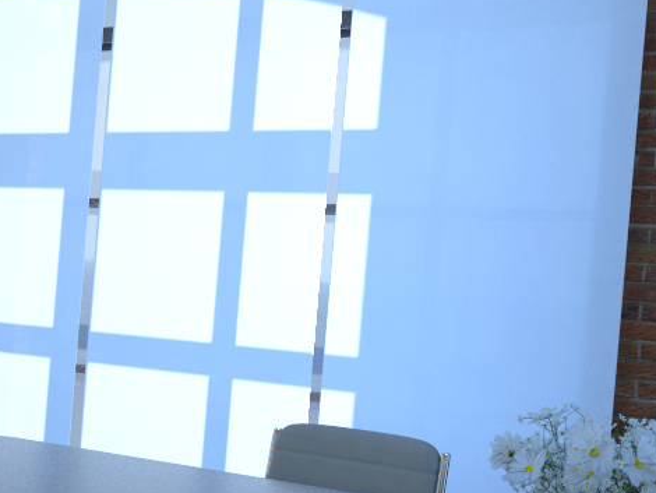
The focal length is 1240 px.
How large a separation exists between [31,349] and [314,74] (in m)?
1.88

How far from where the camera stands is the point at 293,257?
4.92 metres

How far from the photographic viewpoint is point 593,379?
4129 millimetres

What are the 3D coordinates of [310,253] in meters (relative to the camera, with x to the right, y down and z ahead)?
(-0.07, 0.03, 4.88)

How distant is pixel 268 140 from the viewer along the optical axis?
199 inches

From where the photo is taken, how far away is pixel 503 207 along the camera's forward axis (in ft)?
14.4

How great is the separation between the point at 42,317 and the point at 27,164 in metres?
0.71

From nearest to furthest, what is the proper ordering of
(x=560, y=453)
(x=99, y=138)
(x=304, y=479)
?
(x=560, y=453) < (x=304, y=479) < (x=99, y=138)

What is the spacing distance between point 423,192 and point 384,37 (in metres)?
0.63

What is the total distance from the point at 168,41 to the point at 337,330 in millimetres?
1525

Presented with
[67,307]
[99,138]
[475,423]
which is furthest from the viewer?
[99,138]

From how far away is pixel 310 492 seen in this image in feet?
8.87

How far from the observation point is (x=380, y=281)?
468 centimetres

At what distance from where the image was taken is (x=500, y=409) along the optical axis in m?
4.33

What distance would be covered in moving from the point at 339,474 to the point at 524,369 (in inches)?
54.3

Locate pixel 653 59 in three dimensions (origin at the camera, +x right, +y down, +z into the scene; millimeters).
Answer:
(1116, -643, 4209)

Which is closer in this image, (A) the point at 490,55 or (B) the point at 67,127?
(A) the point at 490,55

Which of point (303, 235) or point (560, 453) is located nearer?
point (560, 453)

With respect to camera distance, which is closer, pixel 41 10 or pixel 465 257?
pixel 465 257

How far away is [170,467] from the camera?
2.98 m

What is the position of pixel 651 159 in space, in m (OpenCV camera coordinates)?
(1.10, -0.30, 4.17)

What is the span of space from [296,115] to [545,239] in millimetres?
1222

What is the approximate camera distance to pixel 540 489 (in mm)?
1398
